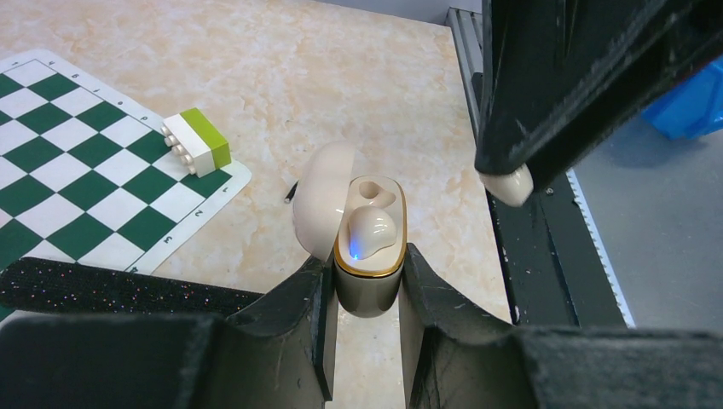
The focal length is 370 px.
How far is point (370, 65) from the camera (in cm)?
56.0
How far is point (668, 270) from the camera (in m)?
0.421
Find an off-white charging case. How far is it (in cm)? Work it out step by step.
Position in the image: (349, 213)
Endpoints: (295, 230), (406, 230)
Apparent span = 406 - 295 = 111 px
Real span: about 3.4 cm
Distance = focal length * real span / apparent span = 370 * 3.4 / 111 = 11.3 cm
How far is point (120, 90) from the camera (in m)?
0.435
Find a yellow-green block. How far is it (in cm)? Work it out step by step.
Position in the image: (204, 128)
Endpoints: (191, 109), (228, 164)
Apparent span = sqrt((228 - 191)^2 + (164 - 109)^2) = 66 px
Real span: about 7.2 cm
Distance = focal length * real span / apparent span = 370 * 7.2 / 66 = 40.4 cm
